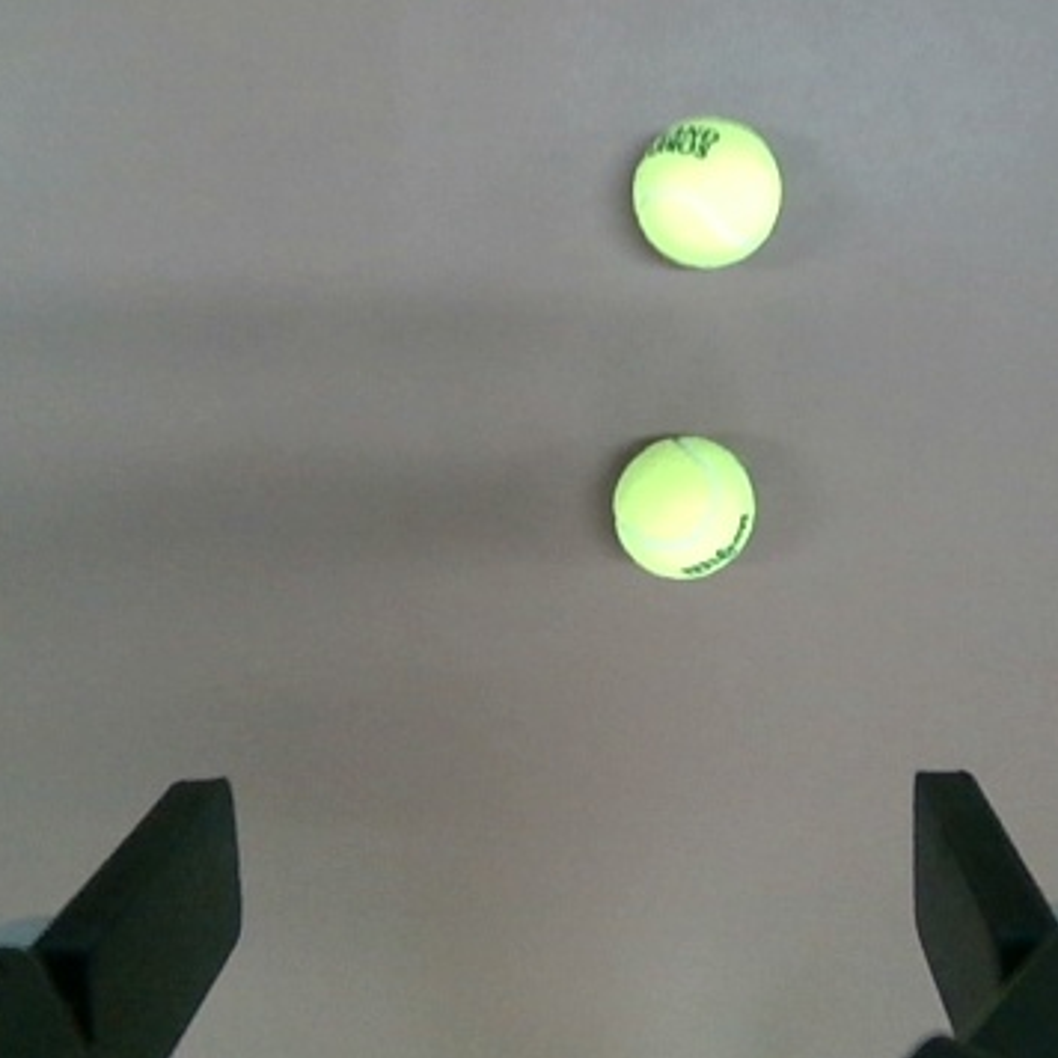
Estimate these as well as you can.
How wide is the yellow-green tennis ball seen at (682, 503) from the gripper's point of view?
I'd estimate 66 mm.

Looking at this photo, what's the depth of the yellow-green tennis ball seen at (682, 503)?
530 mm from the camera.

